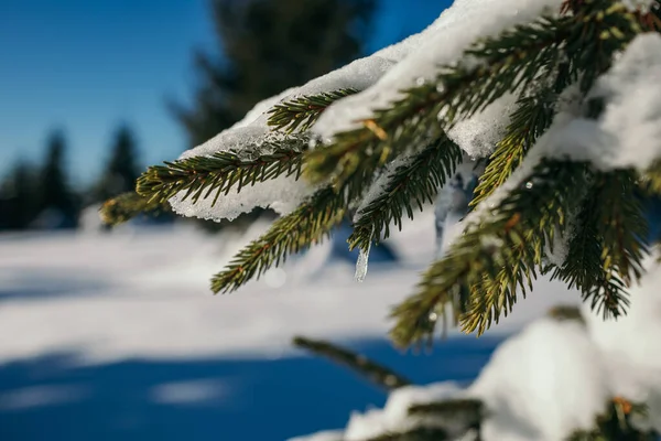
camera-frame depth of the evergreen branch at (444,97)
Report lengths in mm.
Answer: 338 mm.
